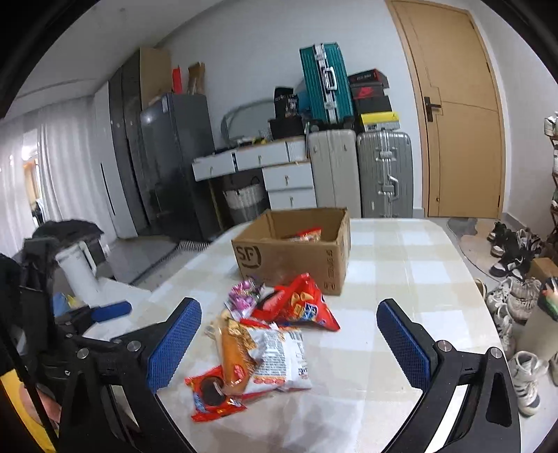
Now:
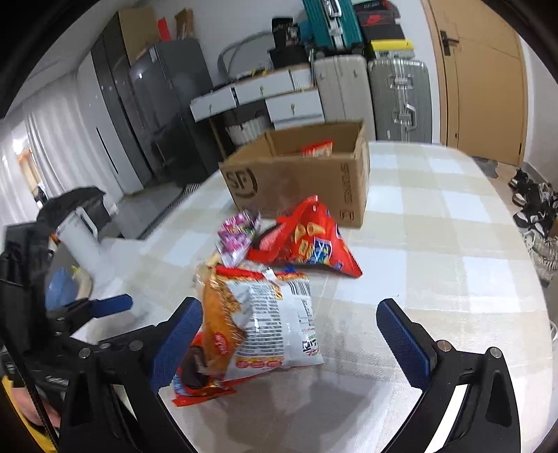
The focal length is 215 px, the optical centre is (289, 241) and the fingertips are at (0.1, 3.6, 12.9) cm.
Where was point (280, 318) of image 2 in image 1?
[284, 353]
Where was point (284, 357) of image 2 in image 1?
[286, 377]
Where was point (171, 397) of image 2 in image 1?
[188, 412]
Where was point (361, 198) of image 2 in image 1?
[341, 273]
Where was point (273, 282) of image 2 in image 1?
[278, 330]
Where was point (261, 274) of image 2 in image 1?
[268, 325]
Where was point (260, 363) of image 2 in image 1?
[270, 380]
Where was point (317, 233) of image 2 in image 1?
[308, 299]
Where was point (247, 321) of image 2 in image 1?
[262, 353]
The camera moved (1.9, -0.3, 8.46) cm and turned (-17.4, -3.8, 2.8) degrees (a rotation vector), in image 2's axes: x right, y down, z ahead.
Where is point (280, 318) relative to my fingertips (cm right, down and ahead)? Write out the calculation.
Match in image 1: (284, 353)
Lens distortion: too large to triangulate
Depth ≈ 14.0 cm
Right of the camera ≈ -0.6 cm
Down from the camera ≈ 5.3 cm
Offset = (right, down, depth) − fingertips = (-0.6, 5.3, 14.0) − (0.1, 3.6, 12.9) = (-0.7, 1.7, 1.1) cm
Between the fingers? no
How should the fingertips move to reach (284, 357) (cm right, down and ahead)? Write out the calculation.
Match in image 1: (286, 377)
Lens distortion: too large to triangulate
Depth ≈ 12.9 cm
Right of the camera ≈ -0.3 cm
Down from the camera ≈ 7.8 cm
Offset = (right, down, depth) − fingertips = (-0.3, 7.8, 12.9) − (0.1, 3.6, 12.9) = (-0.4, 4.2, 0.0) cm
Between the fingers? no
